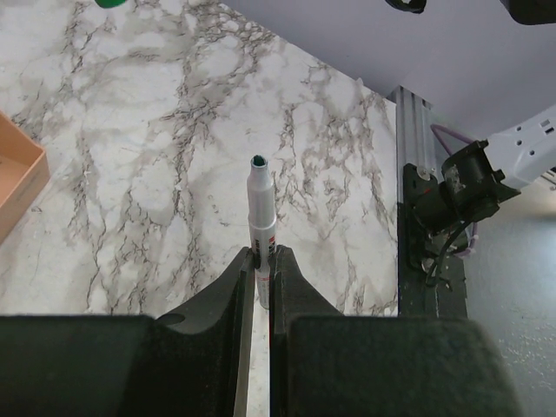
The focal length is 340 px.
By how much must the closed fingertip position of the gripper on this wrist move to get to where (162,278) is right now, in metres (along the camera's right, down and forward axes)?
(-0.107, 0.045, 0.179)

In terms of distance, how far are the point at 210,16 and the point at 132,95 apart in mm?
231

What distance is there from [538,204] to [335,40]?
0.566 m

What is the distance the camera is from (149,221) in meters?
0.348

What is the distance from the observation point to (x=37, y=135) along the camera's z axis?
0.337 meters

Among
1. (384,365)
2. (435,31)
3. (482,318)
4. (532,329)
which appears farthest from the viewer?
(435,31)

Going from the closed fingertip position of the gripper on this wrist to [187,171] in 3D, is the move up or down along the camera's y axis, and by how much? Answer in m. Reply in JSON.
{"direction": "up", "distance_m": 0.066}

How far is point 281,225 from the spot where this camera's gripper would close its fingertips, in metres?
0.269

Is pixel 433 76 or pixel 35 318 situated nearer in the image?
pixel 35 318

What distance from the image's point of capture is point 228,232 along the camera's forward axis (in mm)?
383

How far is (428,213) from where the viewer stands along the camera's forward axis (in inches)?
19.79

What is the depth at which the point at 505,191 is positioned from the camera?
1.341 feet

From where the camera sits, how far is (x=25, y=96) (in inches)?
13.75

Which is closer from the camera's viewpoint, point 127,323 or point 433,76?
point 127,323

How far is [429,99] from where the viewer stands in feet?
2.324

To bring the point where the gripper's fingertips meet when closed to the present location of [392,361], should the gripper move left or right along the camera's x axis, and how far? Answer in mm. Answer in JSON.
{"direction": "right", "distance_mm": 18}

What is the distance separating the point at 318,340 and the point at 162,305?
31.5 centimetres

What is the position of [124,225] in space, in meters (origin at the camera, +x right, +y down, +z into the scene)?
(-0.155, 0.012, 0.335)

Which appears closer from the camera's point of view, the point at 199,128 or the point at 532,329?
the point at 199,128

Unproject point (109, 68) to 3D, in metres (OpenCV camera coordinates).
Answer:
(-0.210, -0.177, 0.411)

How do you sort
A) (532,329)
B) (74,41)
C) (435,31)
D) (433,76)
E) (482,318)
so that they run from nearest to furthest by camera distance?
(74,41) → (482,318) → (532,329) → (435,31) → (433,76)

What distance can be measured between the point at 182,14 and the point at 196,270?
0.405m

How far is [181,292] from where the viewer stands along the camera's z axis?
330mm

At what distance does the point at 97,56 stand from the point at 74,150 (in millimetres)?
143

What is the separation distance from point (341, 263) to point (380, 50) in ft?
1.447

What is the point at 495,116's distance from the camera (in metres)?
0.710

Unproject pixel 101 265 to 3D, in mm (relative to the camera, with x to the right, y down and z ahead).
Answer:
(-165, 48, 309)
